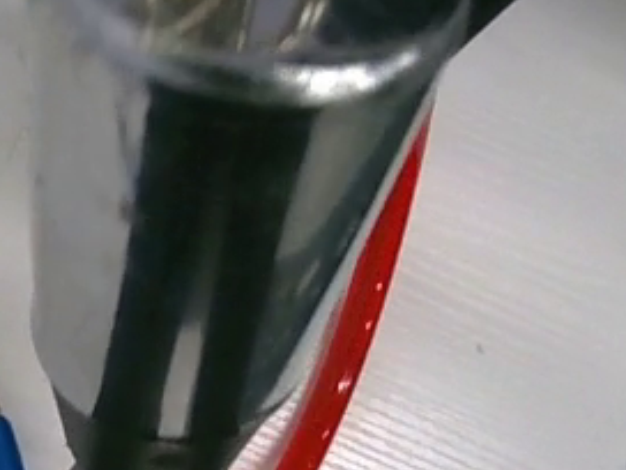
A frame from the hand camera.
Prompt: Depth of the spot at pixel <590, 328> from the viewer? (in centimeters) Tell me briefly.
Response: Roughly 33.2 cm from the viewpoint.

Prompt: From the camera's point of view, is the spot at pixel <403, 360> more than 40 cm away? (yes/no)
Response: No.

Prompt: how far away is the spot at pixel <585, 367> from the camera in this shot
(in centimeters) Tell me briefly.
Response: Around 32.9 cm.

